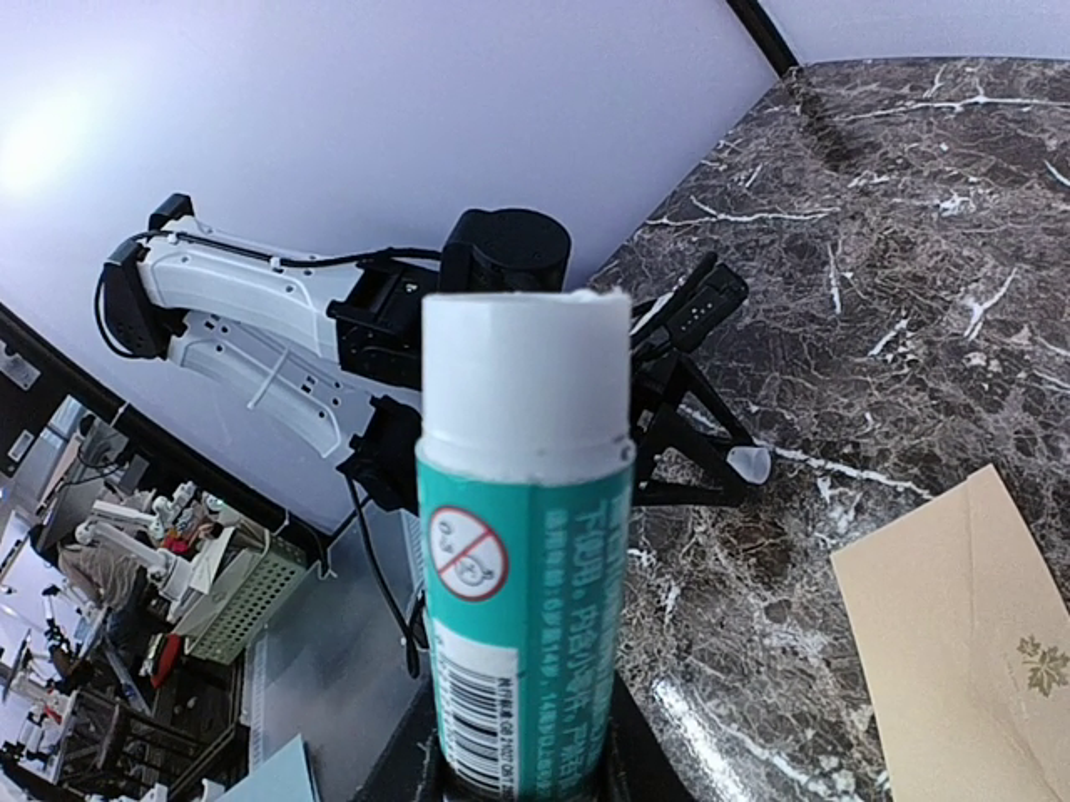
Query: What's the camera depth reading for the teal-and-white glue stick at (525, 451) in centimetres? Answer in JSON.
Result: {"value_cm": 5.0}
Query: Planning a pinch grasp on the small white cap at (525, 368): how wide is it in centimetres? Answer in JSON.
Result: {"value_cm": 2.0}
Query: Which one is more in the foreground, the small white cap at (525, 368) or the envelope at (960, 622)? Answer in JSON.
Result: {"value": "small white cap"}
